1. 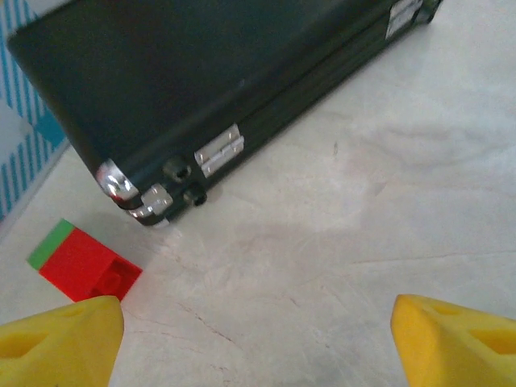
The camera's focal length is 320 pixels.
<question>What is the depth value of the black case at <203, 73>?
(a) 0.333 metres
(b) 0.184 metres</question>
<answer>(b)</answer>
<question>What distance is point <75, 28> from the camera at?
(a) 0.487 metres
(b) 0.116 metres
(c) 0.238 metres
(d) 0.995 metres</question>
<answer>(c)</answer>
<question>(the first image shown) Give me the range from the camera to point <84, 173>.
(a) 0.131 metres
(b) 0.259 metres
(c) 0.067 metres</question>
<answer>(b)</answer>
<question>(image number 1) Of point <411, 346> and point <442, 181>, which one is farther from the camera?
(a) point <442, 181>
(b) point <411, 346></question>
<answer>(a)</answer>
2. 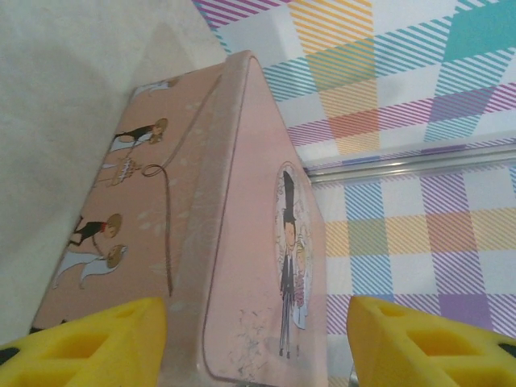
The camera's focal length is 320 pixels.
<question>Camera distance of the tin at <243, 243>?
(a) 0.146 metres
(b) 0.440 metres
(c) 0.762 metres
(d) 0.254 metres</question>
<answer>(a)</answer>
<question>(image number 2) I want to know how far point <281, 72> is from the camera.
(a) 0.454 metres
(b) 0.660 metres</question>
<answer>(a)</answer>
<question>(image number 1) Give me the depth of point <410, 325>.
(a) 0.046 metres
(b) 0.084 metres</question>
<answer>(b)</answer>
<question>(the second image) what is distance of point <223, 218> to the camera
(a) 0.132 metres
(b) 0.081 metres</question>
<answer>(a)</answer>
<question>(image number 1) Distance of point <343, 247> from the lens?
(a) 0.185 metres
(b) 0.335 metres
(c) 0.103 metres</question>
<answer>(a)</answer>
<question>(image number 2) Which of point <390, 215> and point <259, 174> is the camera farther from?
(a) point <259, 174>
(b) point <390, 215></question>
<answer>(b)</answer>
